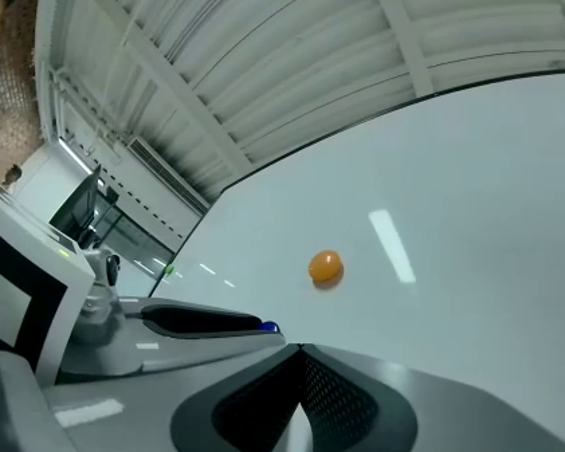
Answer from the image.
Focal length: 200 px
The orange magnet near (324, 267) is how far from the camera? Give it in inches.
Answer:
6.2 inches.
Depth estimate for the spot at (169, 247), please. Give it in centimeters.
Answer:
432.8 centimeters.
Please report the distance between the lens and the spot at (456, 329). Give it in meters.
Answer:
0.077 meters.
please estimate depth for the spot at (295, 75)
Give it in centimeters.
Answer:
129.0 centimeters.
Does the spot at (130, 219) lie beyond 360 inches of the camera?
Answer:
Nope.
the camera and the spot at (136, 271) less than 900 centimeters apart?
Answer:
Yep.
